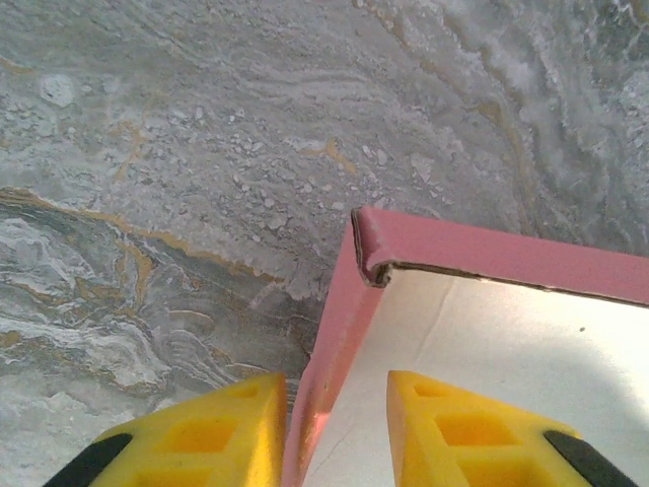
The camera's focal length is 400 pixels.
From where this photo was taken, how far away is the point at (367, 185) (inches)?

That's 5.7 in.

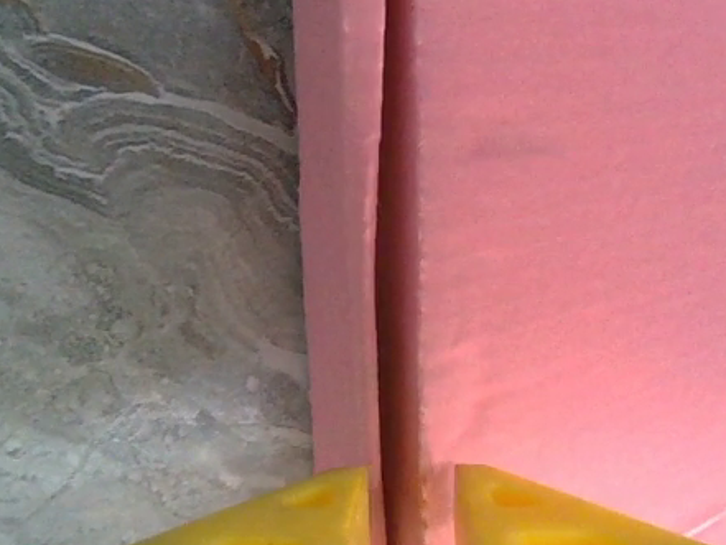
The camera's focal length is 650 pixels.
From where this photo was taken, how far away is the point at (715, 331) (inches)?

That's 6.7 in.

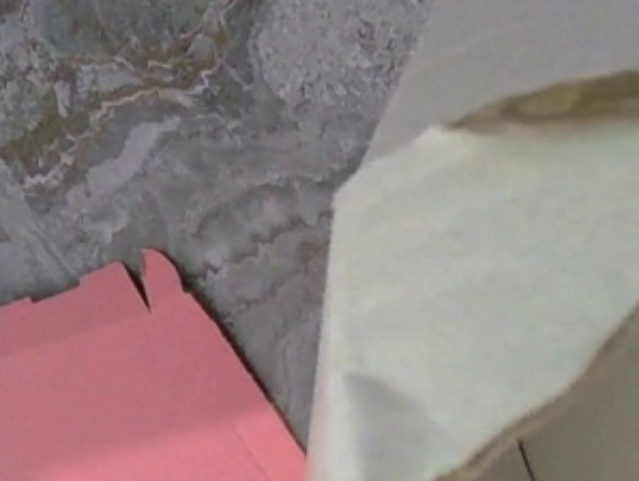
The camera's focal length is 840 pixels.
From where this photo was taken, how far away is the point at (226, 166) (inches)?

That's 11.7 in.

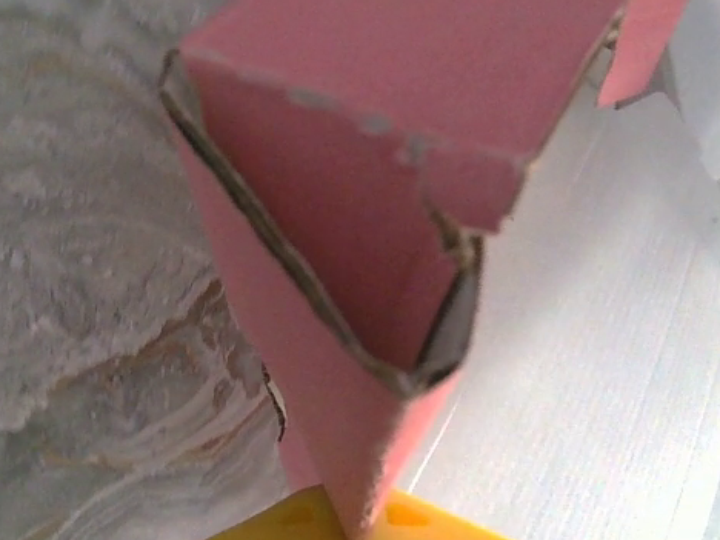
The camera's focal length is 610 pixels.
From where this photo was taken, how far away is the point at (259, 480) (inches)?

That's 8.1 in.

